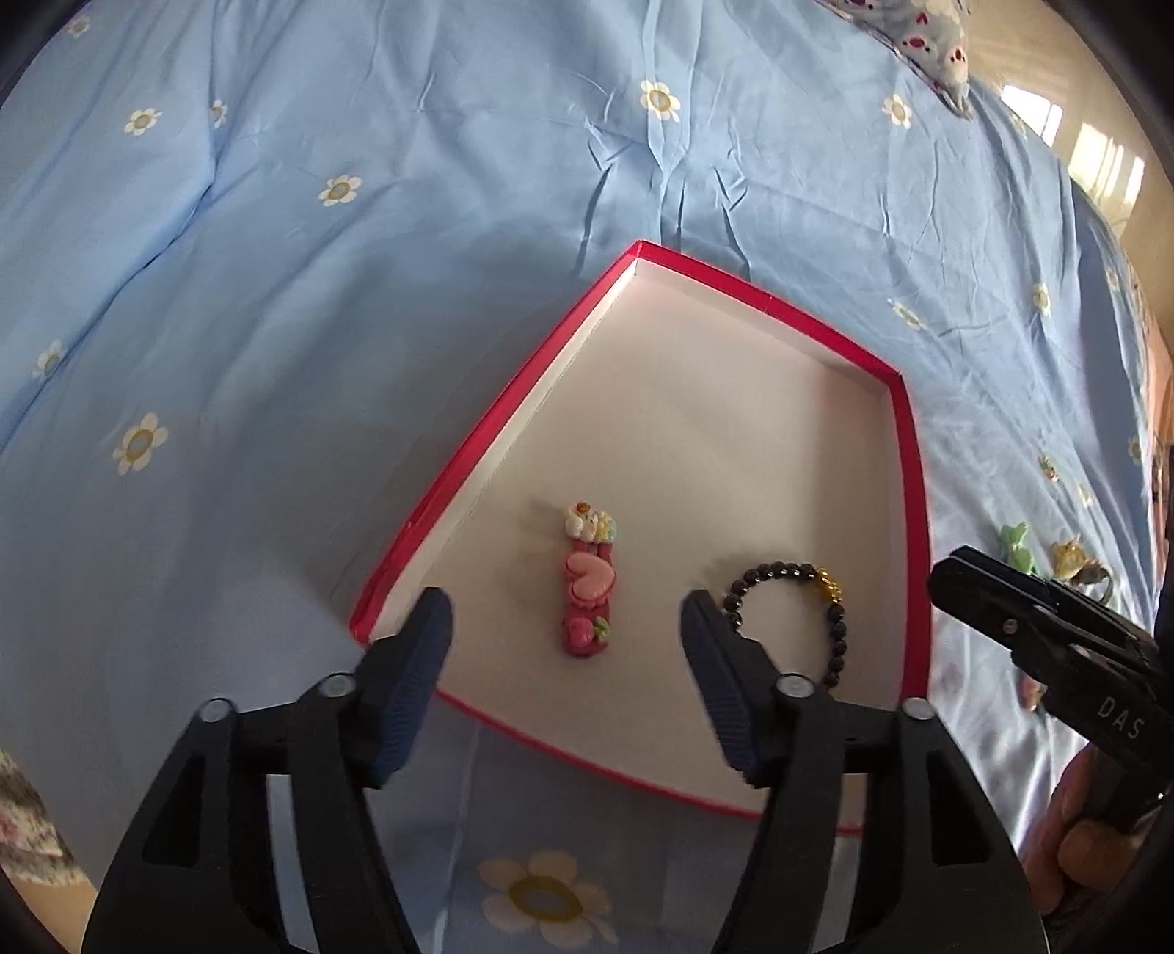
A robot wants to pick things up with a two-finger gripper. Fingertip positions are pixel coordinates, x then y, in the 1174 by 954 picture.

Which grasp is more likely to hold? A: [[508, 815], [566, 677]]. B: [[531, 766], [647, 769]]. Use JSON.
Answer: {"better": "A", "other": "finger_hits_object"}

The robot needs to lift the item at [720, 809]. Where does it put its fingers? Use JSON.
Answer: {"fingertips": [[591, 808], [621, 740]]}

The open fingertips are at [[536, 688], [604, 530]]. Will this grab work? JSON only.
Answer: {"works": false, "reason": "blocked"}

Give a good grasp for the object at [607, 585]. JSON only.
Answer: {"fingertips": [[521, 602], [649, 619]]}

